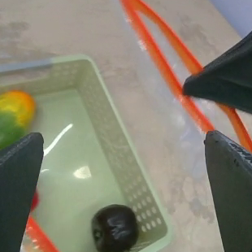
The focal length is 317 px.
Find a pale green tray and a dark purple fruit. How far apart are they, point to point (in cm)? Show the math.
Pale green tray: at (118, 123), depth: about 45.4 cm
Dark purple fruit: at (114, 229), depth: about 39.4 cm
Offset in the image plane: about 12.5 cm
Depth offset = 45.4 - 39.4 = 6.0 cm
Total distance = sqrt(offset in the image plane^2 + depth offset^2) = sqrt(12.5^2 + 6.0^2) = 13.9 cm
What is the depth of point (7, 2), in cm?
60.3
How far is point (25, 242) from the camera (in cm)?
30.0
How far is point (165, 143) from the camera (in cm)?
55.8
